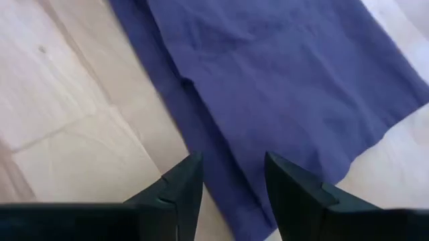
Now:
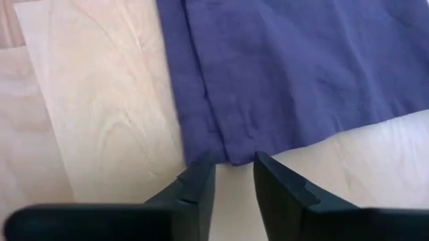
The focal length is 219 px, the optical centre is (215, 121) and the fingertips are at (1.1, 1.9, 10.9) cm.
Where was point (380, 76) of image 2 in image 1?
[366, 100]
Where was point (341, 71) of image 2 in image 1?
[339, 106]
